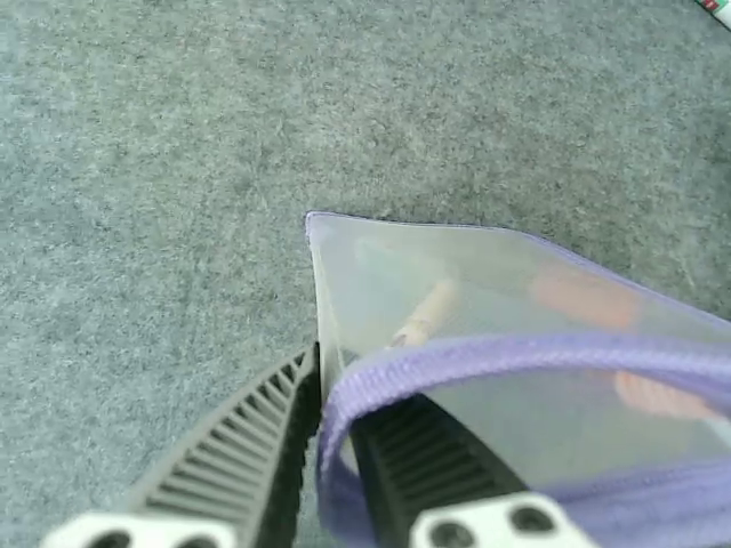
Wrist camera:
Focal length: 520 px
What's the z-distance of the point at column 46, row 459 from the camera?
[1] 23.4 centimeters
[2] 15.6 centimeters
1
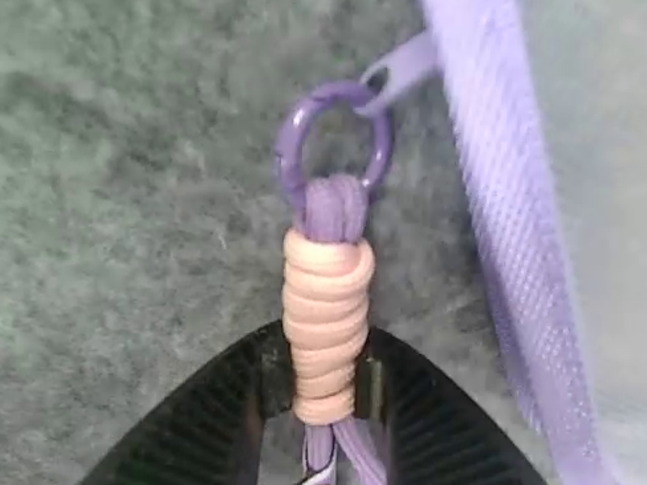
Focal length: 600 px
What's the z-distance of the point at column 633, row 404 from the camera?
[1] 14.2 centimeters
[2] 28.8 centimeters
1
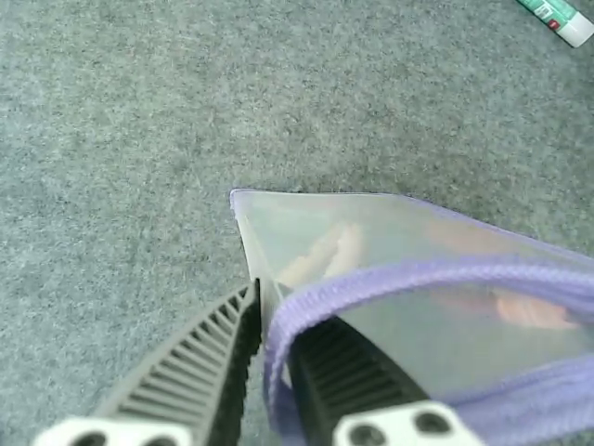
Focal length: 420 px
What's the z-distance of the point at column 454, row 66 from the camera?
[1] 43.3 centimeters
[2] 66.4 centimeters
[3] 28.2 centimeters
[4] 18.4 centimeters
3
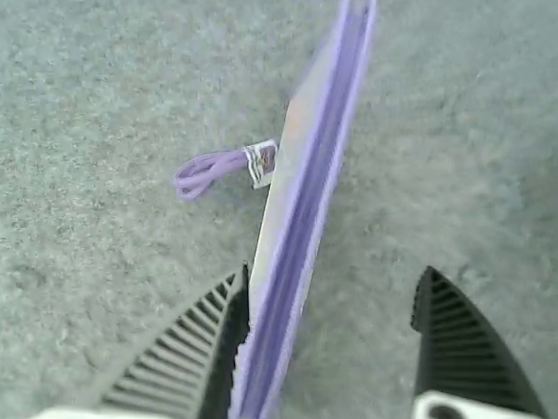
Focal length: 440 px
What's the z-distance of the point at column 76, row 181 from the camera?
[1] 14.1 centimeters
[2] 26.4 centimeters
2
